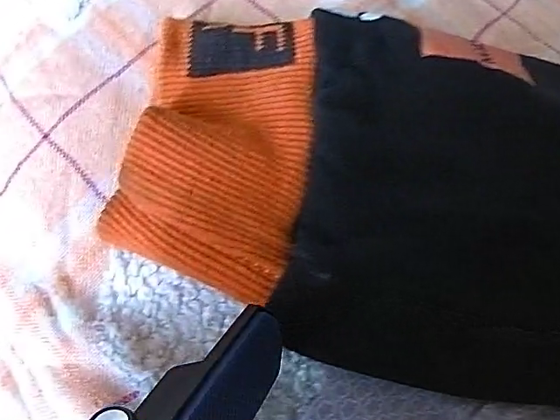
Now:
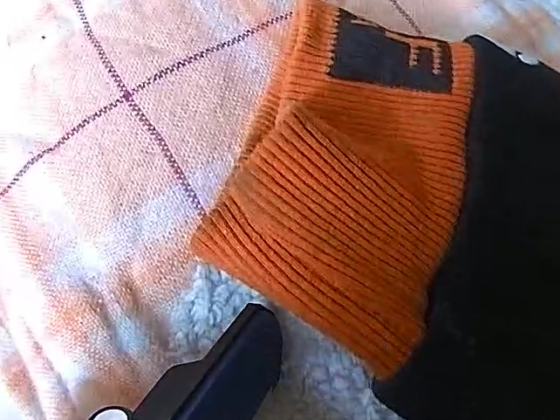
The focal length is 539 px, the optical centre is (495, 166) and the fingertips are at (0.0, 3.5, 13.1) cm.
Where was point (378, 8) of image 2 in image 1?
[237, 11]
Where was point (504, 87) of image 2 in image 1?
[345, 47]
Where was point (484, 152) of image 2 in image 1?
[330, 107]
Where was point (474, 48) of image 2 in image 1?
[315, 20]
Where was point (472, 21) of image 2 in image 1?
out of view
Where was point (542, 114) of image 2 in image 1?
[387, 62]
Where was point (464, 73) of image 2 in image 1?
[306, 44]
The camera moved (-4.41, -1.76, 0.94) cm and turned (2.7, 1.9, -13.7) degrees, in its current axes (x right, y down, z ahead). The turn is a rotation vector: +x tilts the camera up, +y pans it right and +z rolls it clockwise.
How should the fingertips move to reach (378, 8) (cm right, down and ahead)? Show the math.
Same point in image 1: (237, 11)
Lens distortion: too large to triangulate
Depth by eye ≈ 15.6 cm
Right of the camera ≈ -3.6 cm
Down from the camera ≈ -4.8 cm
From the fingertips = (right, down, depth) - fingertips = (-3.6, -4.8, 15.6) - (0.0, 3.5, 13.1) = (-3.6, -8.3, 2.5) cm
Would the fingertips close on that exact spot? no
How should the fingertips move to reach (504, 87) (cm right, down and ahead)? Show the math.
Same point in image 1: (345, 47)
Lens distortion: small
Corrected for the turn = (345, 47) rotated by (-2.7, -1.9, 13.7) degrees = (357, 38)
Disparity in x = 357 - 504 = -147 px
Pixels from centre = 357 - 495 = -138 px
Depth = (focal length × move right - pixels from centre × move ahead) / disparity = (539 × (-4.41) - (-138) × 0.94) / (-147) = (-2376.99 - (-129.72)) / (-147) = -2247.27 / (-147) = 15.3 cm
Right of the camera = (x - centre x) × depth / focal length = (504 - 495) × 15.3 / 539 = 0.3 cm
Down from the camera = (y - centre y) × depth / focal length = (87 - 166) × 15.3 / 539 = -2.2 cm
From the fingertips = (right, down, depth) - fingertips = (0.3, -2.2, 15.3) - (0.0, 3.5, 13.1) = (0.3, -5.7, 2.2) cm
Would the fingertips close on that exact spot? no
